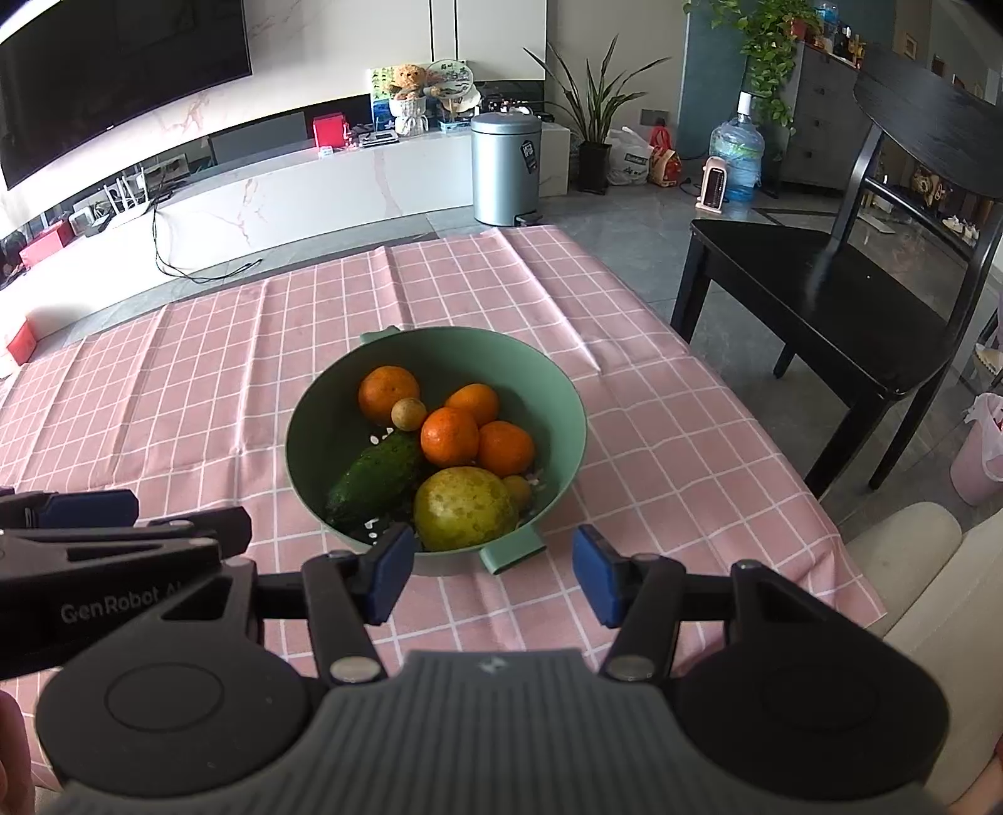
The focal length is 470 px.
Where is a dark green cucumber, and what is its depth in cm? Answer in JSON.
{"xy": [384, 471], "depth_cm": 29.7}
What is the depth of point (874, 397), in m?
0.418
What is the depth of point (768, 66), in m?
1.615
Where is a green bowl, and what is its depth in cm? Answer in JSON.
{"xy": [329, 431], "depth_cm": 34.1}
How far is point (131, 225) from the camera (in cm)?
126.8
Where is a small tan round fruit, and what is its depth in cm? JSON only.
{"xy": [409, 411], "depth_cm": 32.8}
